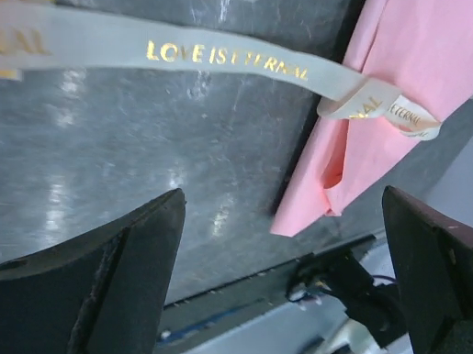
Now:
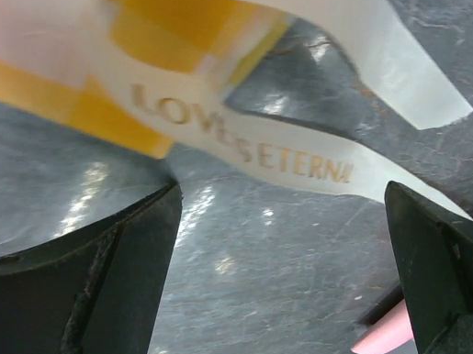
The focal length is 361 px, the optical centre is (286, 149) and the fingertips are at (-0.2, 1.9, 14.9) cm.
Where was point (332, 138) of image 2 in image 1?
[179, 30]
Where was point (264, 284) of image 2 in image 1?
[189, 184]
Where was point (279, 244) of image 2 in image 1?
[181, 142]
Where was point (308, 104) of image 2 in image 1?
[133, 5]
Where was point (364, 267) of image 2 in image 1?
[275, 148]
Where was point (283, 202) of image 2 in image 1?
[161, 101]
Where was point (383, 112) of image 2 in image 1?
out of view
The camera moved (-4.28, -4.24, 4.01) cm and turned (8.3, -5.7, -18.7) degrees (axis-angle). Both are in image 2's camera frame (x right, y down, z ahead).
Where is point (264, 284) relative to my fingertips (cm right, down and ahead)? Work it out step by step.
Same point in image 1: (189, 184)
Lens distortion: small
With the camera's turn undone = (189, 184) rotated by (-8.3, 5.7, 18.7) degrees = (210, 208)
Parallax in y = 208 - 284 = -76 px
Pixels from centre = 208 - 149 = 59 px
Depth = (focal length · move down - pixels from centre · move ahead) / parallax = (361 · (-4.24) - 59 · 4.01) / (-76) = (-1530.64 - 236.59) / (-76) = -1767.23 / (-76) = 23.3 cm
Right of the camera = (x - centre x) · depth / focal length = (264 - 286) · 23.3 / 361 = -1.4 cm
Down from the camera = (y - centre y) · depth / focal length = (284 - 149) · 23.3 / 361 = 8.7 cm
From the fingertips = (right, down, depth) - fingertips = (-1.4, 8.7, 23.3) - (-0.2, 1.9, 14.9) = (-1.2, 6.8, 8.4) cm
If I closed now, would that point be between the fingertips? no
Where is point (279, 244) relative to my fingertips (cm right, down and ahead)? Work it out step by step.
Same point in image 1: (181, 142)
Lens distortion: small
With the camera's turn undone = (181, 142) rotated by (-8.3, 5.7, 18.7) degrees = (218, 166)
Parallax in y = 166 - 244 = -78 px
Pixels from centre = 166 - 149 = 17 px
Depth = (focal length · move down - pixels from centre · move ahead) / parallax = (361 · (-4.24) - 17 · 4.01) / (-78) = (-1530.64 - 68.17) / (-78) = -1598.81 / (-78) = 20.5 cm
Right of the camera = (x - centre x) · depth / focal length = (279 - 286) · 20.5 / 361 = -0.4 cm
Down from the camera = (y - centre y) · depth / focal length = (244 - 149) · 20.5 / 361 = 5.4 cm
From the fingertips = (right, down, depth) - fingertips = (-0.4, 5.4, 20.5) - (-0.2, 1.9, 14.9) = (-0.2, 3.5, 5.6) cm
If I closed now, would that point be between the fingertips? no
